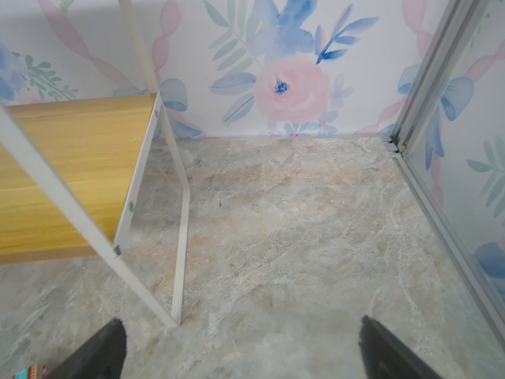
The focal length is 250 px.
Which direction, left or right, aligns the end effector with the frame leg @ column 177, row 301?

Left.

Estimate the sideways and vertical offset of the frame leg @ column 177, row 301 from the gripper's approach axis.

Left by 0.08 m; down by 0.16 m.

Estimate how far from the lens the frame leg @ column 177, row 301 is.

0.30 m.

